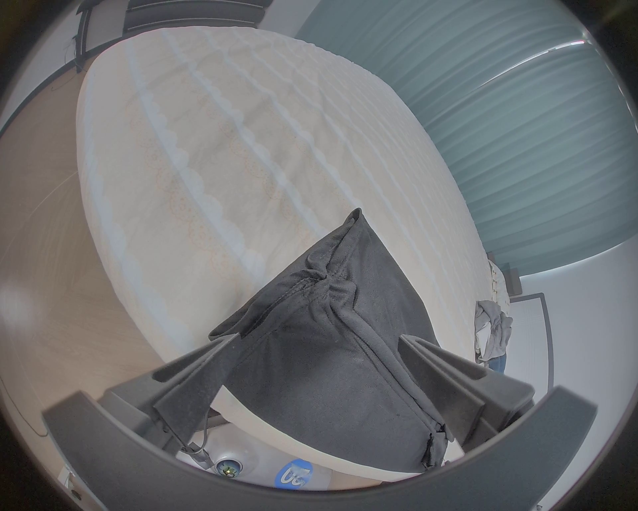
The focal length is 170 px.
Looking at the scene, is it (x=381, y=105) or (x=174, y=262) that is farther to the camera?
(x=381, y=105)

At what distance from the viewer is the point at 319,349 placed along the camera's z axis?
14.0 cm

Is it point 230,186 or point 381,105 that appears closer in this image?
point 230,186

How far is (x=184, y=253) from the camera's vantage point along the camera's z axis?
0.107 meters

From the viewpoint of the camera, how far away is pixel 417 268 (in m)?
0.276

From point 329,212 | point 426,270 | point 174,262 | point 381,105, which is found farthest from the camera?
point 381,105

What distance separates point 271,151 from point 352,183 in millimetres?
117

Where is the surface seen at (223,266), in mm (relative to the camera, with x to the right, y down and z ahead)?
(-71, 8, 121)

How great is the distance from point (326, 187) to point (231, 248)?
5.22 inches

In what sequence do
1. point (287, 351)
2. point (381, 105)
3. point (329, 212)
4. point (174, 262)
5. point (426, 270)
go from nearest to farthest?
1. point (174, 262)
2. point (287, 351)
3. point (329, 212)
4. point (426, 270)
5. point (381, 105)

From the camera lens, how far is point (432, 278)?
0.989 feet

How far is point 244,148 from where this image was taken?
152 millimetres

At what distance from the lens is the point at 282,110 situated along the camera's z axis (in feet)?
0.637

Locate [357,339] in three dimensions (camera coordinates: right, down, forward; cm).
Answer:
(4.0, 8.3, 15.9)

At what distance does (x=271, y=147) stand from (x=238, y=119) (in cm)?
5.3

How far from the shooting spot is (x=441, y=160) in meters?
0.785

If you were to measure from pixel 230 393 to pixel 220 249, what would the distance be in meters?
0.112

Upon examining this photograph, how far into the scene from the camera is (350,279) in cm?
17.9

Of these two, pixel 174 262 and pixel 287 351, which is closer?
pixel 174 262

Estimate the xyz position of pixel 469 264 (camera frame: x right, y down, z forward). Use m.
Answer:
(0.601, 0.035, 0.543)

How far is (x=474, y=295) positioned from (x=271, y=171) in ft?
2.560

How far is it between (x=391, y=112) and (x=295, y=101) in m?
0.505

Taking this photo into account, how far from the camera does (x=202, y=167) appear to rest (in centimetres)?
12.4
